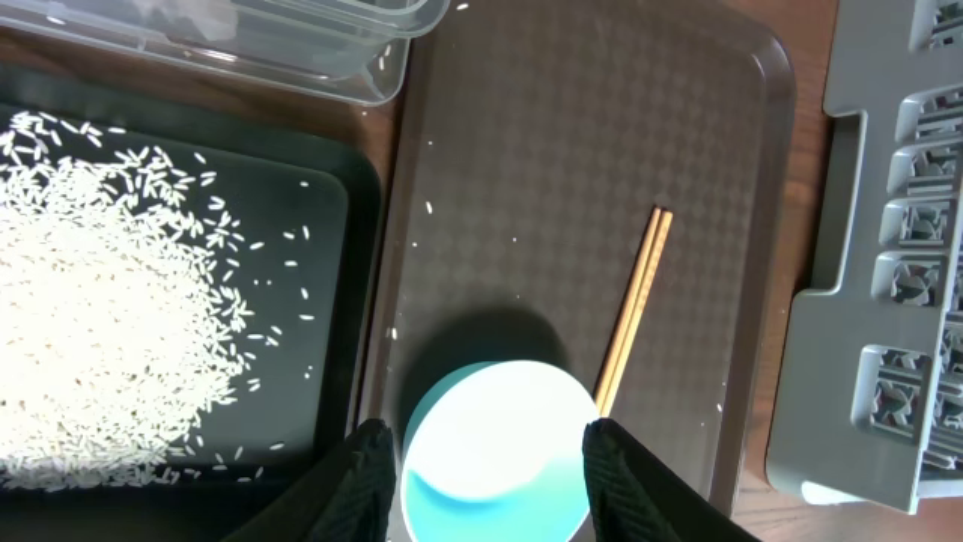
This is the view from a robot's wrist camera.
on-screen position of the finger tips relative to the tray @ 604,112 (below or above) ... Below.
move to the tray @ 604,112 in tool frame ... 7.9 cm to the right; 2.5 cm up; 26.7 cm forward.
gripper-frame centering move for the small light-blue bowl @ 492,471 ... 0.5 cm to the right; 17.4 cm down.
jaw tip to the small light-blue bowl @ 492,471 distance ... 22.8 cm.
